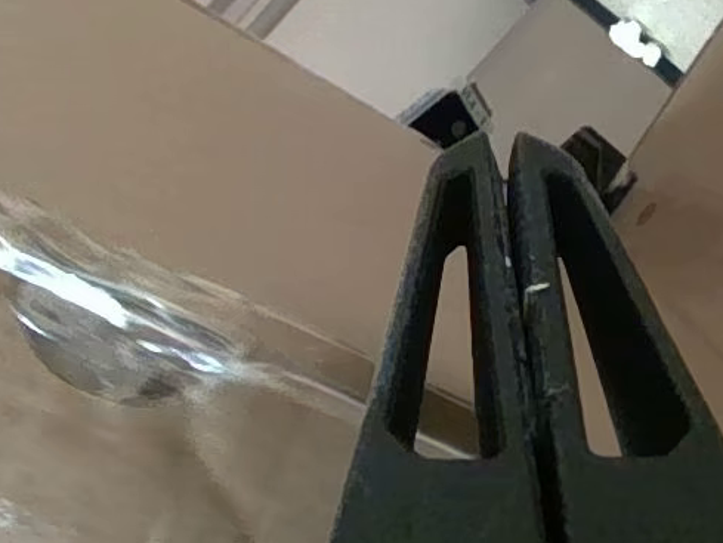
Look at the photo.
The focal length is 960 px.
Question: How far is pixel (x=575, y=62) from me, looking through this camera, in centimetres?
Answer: It's roughly 93.7 centimetres from the lens.

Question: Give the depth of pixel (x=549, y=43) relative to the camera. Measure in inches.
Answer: About 37.3 inches from the camera.

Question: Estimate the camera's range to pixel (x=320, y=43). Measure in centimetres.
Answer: Maybe 125.5 centimetres.

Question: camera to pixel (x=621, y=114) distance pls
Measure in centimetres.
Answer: 91.4 centimetres.

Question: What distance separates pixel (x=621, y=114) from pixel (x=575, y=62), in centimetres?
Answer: Just about 7.2 centimetres.

